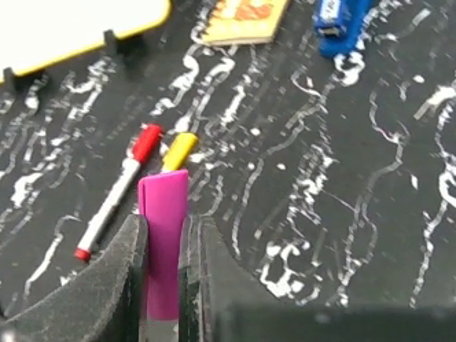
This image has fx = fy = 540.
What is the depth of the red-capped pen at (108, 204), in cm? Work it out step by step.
Real size ≈ 14.1 cm
Opposite edges: (77, 257), (156, 125)
Size in pixels = √((156 - 77)² + (257 - 125)²) = 154 px
Depth = focal length × real size / size in pixels = 540 × 14.1 / 154 = 49.4 cm
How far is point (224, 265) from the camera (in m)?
0.102
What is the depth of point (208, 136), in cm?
48.6
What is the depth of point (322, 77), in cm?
46.6
